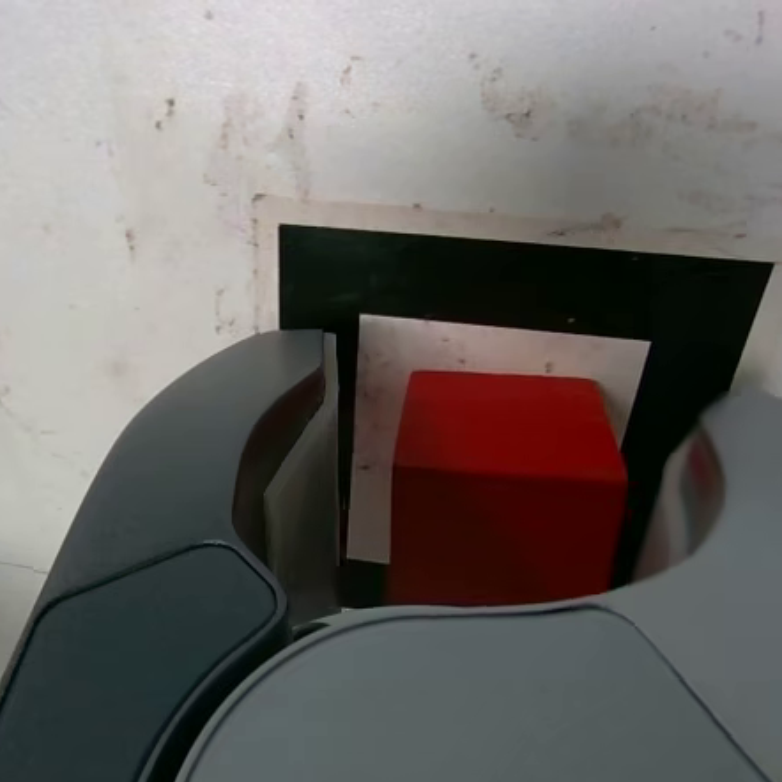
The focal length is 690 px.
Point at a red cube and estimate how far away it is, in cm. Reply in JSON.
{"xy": [506, 476], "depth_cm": 11.9}
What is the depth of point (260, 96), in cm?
13.2
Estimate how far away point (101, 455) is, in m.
0.186
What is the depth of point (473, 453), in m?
0.124
